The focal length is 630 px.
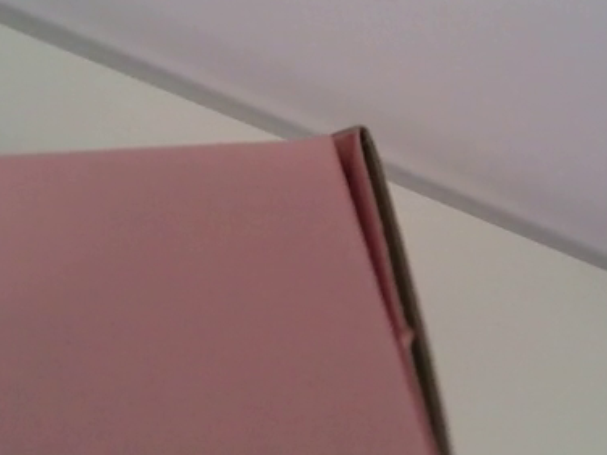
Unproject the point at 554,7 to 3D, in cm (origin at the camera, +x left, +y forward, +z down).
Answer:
(-16.4, 40.0, -14.4)

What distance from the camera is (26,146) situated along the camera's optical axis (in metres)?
0.37

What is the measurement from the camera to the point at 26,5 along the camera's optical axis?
45.3 cm

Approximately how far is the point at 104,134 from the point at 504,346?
288 mm

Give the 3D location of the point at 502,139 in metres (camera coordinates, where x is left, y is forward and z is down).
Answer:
(-0.155, 0.480, -0.068)

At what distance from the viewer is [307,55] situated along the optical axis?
45.7 cm

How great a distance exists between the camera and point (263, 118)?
1.554 ft

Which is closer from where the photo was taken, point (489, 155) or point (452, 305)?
point (452, 305)

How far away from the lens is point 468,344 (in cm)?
39.2

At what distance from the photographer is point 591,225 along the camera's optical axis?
51.2 centimetres

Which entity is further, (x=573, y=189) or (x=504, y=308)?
(x=573, y=189)

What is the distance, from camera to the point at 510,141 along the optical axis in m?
0.48

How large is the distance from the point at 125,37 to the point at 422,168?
0.792 feet

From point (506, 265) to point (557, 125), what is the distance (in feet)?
0.37

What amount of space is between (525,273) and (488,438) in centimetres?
14.8

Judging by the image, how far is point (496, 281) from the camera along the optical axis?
1.435 feet

